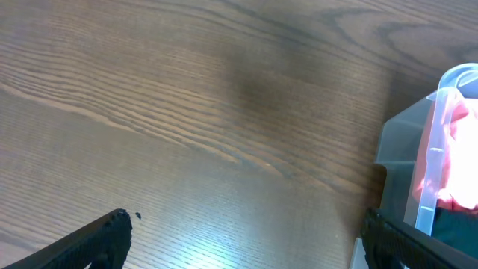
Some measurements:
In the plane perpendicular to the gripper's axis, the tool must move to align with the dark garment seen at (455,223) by 6.9 in right and 3.0 in down.
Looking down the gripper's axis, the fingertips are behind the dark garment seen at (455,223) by 2.8 in.
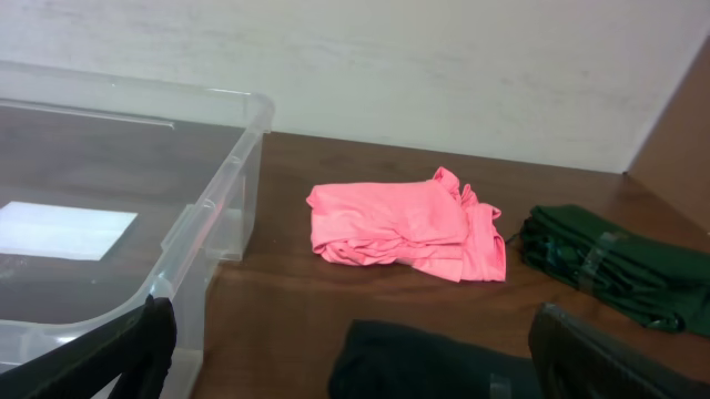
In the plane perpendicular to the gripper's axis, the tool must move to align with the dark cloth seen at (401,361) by 1.3 in right and 5.3 in down.
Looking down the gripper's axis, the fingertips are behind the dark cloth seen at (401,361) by 4.2 in.
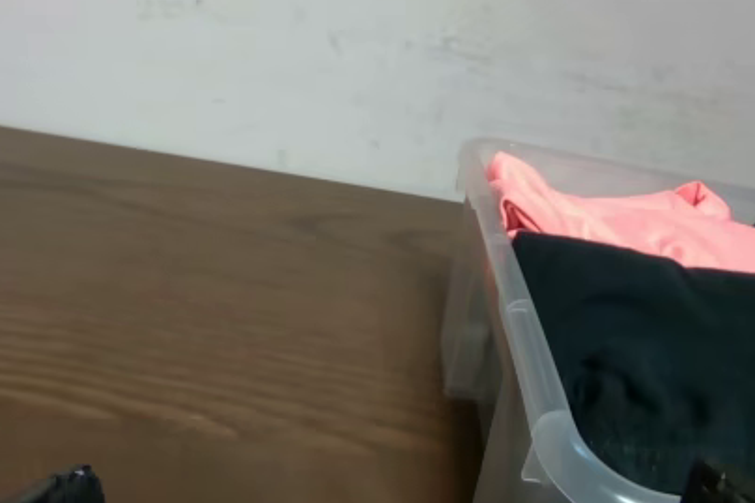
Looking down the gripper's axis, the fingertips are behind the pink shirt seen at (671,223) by 9.0 in.
